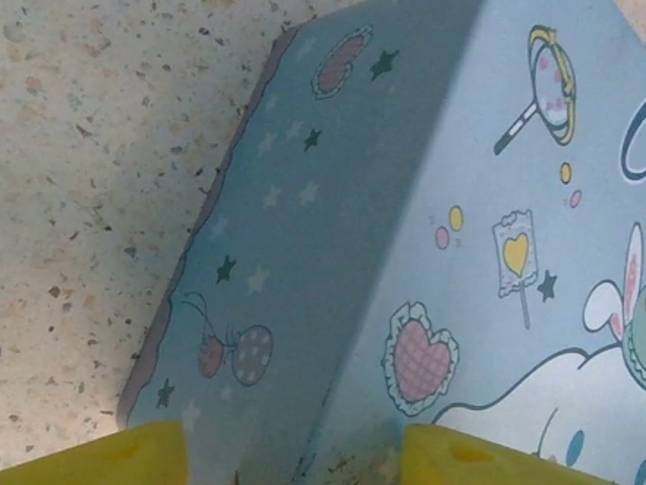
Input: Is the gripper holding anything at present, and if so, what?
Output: The gripper does not appear to be holding anything, as its jaws are apart.
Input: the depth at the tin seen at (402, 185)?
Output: 0.092 m or so.
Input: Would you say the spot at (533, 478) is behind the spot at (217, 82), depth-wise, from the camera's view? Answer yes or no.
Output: no
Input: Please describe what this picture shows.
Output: The picture shows a light blue, box-like object decorated with cartoon drawings, hearts and stars, resting on a pale speckled surface, with yellow gripper fingers at the bottom edge.
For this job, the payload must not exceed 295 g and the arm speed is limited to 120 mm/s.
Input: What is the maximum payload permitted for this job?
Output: 295 g
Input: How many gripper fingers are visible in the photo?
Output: Two gripper fingers are visible.
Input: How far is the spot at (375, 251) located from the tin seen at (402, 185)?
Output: ~0.012 m
